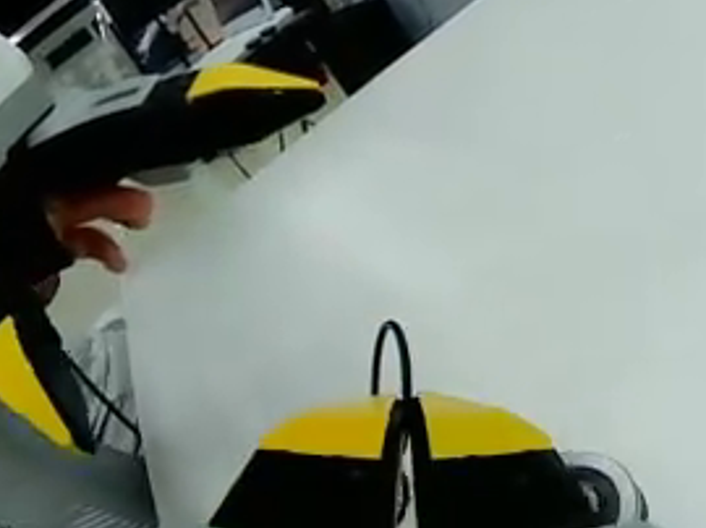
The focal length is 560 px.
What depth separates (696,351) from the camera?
17.0 centimetres

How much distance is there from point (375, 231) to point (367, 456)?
0.924 feet

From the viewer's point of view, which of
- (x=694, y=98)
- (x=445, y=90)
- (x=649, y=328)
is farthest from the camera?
(x=445, y=90)

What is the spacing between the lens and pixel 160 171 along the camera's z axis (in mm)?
208

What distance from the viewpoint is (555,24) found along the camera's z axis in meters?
0.445

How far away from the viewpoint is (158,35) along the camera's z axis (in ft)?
11.642

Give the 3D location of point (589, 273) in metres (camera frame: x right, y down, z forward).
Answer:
(0.103, 0.007, 0.229)

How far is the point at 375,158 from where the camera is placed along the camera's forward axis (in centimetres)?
45.0

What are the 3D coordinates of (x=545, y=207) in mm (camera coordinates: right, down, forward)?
(100, -27, 278)

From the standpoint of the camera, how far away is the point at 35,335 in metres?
0.143

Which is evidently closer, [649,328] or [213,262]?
[649,328]

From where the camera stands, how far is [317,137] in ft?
1.880

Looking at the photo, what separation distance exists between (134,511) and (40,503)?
0.056m

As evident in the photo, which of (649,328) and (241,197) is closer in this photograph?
(649,328)

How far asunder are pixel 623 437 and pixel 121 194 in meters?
0.215

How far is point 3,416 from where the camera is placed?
0.888 feet

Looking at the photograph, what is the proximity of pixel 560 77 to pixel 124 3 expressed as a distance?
359.2 centimetres

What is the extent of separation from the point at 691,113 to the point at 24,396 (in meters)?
0.320

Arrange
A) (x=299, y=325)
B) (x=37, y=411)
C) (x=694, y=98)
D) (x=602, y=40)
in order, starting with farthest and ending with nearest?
(x=602, y=40) → (x=299, y=325) → (x=694, y=98) → (x=37, y=411)

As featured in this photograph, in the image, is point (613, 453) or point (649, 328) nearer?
point (613, 453)

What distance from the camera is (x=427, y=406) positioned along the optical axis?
0.106 meters

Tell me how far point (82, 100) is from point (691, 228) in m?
0.264

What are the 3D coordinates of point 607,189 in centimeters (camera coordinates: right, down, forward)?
(12.9, -3.4, 25.9)
